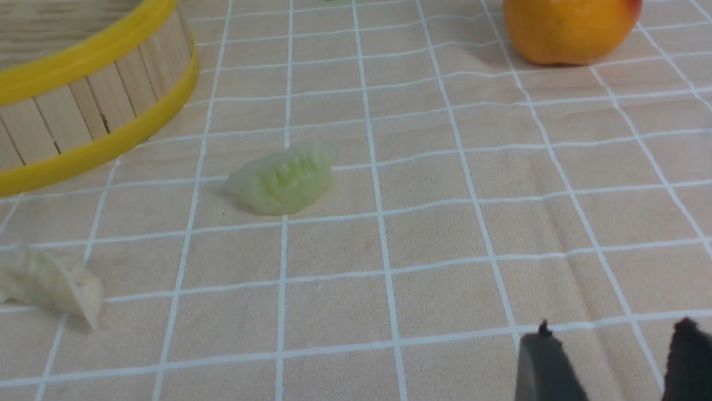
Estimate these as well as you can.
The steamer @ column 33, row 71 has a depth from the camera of 32.7 centimetres.
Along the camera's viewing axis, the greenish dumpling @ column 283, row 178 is 32.5 centimetres out.
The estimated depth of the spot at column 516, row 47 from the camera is 42.3 centimetres.
